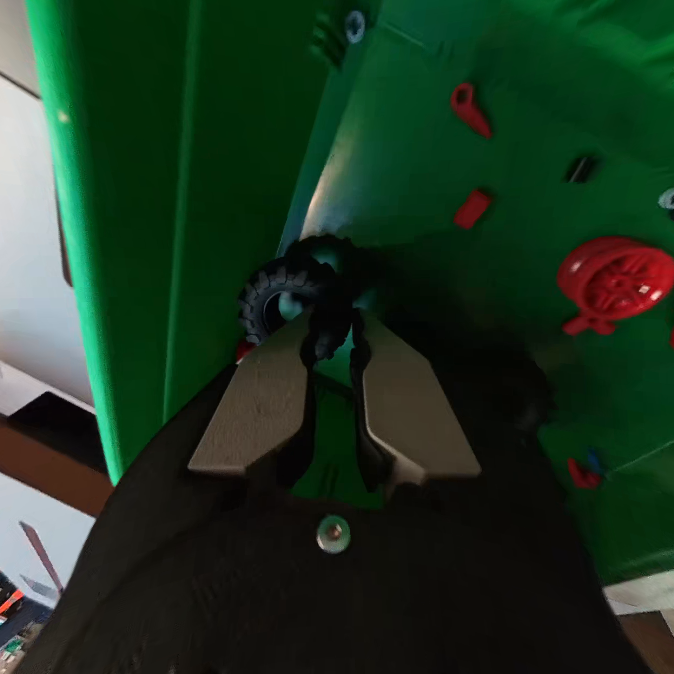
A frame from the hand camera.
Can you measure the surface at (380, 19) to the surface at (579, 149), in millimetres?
89 mm
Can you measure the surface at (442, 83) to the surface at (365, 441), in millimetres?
133 mm
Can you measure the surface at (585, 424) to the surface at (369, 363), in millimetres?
174 mm
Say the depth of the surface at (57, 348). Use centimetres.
25.6 cm
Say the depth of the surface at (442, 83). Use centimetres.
10.8 cm
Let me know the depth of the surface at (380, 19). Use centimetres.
10.2 cm
